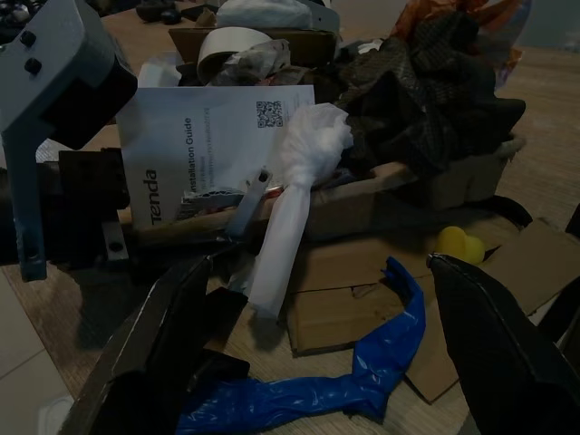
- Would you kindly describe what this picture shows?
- A dimly lit, cluttered tabletop holds a printed installation guide, twisted white and blue plastic, pieces of cardboard, dark fabric and a small yellow object, with dark gripper fingers in the foreground.
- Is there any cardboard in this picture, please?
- Yes, there are pieces of cardboard in view.
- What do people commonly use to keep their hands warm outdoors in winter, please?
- Gloves or mittens
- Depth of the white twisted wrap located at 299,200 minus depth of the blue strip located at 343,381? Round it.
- 4 cm
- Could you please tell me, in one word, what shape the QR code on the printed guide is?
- Square
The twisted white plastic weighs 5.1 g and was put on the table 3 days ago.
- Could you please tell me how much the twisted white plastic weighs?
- 5.1 g
